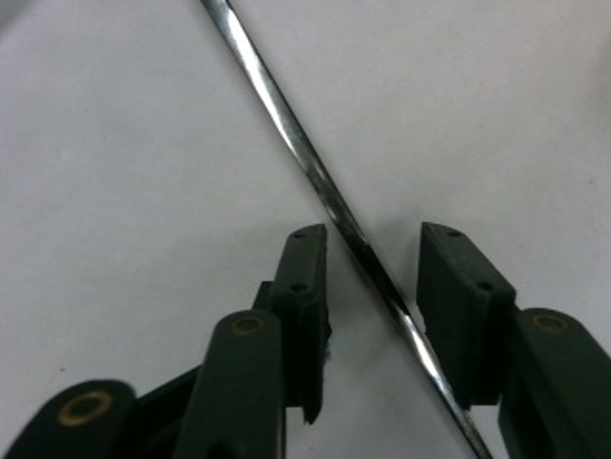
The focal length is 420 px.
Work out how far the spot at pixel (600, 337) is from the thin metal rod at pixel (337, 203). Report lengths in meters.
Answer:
about 0.085 m
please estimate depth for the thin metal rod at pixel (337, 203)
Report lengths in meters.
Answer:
about 0.109 m
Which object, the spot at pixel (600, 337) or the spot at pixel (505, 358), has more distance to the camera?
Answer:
the spot at pixel (600, 337)
